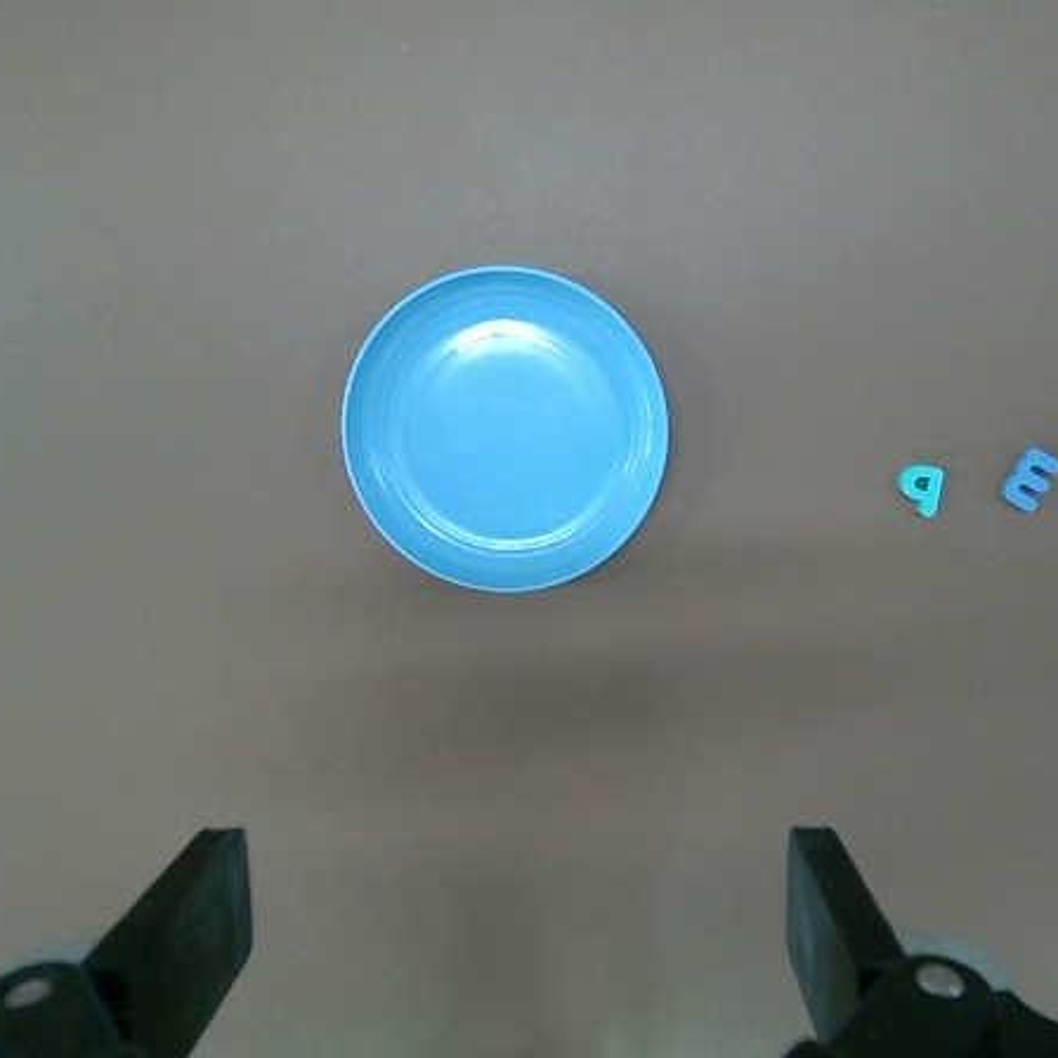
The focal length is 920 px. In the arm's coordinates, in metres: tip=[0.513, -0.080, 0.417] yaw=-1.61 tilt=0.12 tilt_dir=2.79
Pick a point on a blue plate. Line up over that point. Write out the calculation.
Blue plate: at (504, 428)
Spot straight below the gripper: (586, 465)
Offset right in the picture: about -0.051 m
Offset up in the picture: about 0.024 m
Picture right, in the arm's axes = (cos(yaw), sin(yaw)) = (cos(-1.61), sin(-1.61)) = (-0.039, -0.999)
Picture up, in the arm's axes = (-sin(yaw), cos(yaw)) = (0.999, -0.039)
Move = offset right * picture right + offset up * picture up = -0.051 * (-0.039, -0.999) + 0.024 * (0.999, -0.039) = (0.026, 0.050) m
New position = tip + move = (0.513, -0.080) + (0.026, 0.050) = (0.539, -0.030) m
Length of the move = sqrt(0.026^2 + 0.050^2) = 0.056 m
Lined up already (within 0.02 m)? 0.056 >= 0.02, so no
